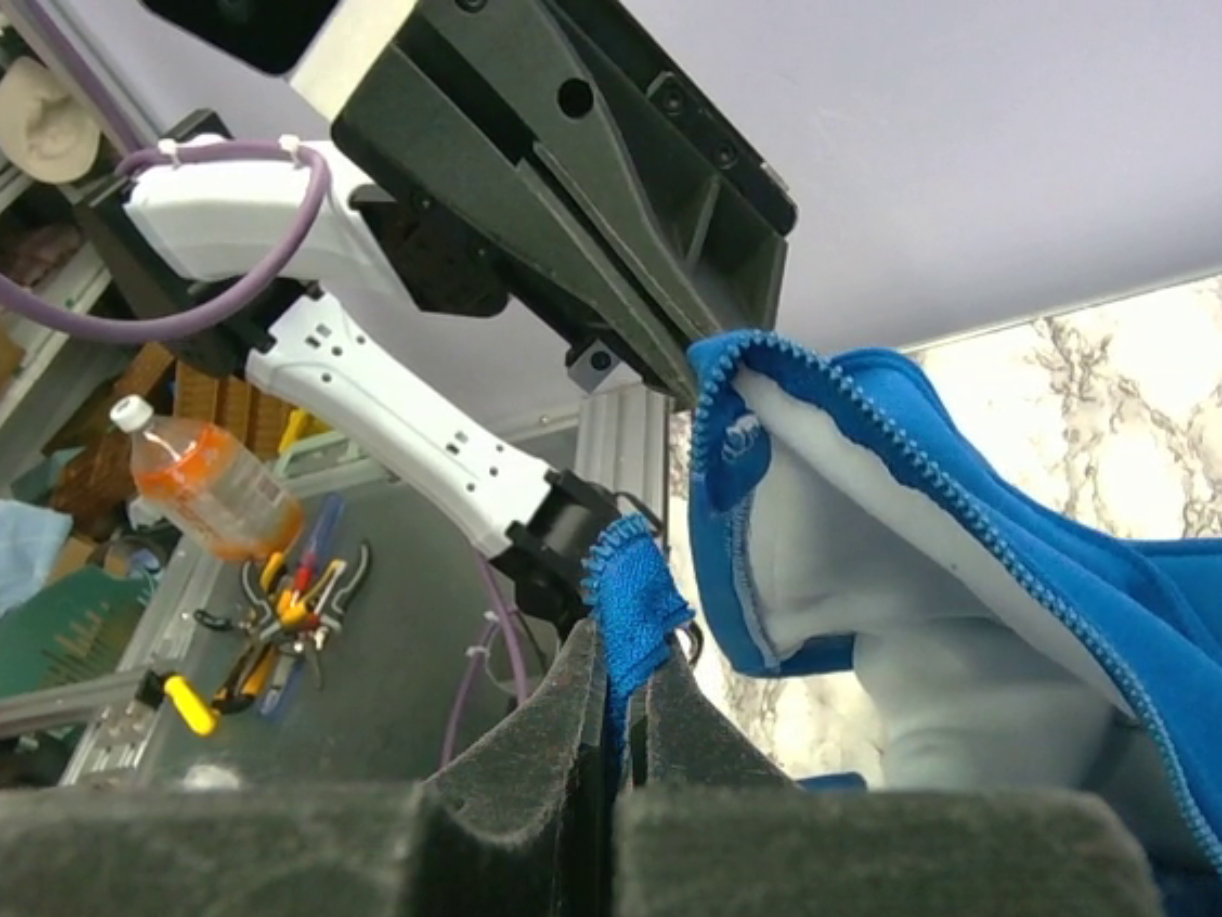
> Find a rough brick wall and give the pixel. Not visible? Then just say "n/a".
n/a
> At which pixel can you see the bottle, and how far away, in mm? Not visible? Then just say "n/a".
198,486, 795 millimeters
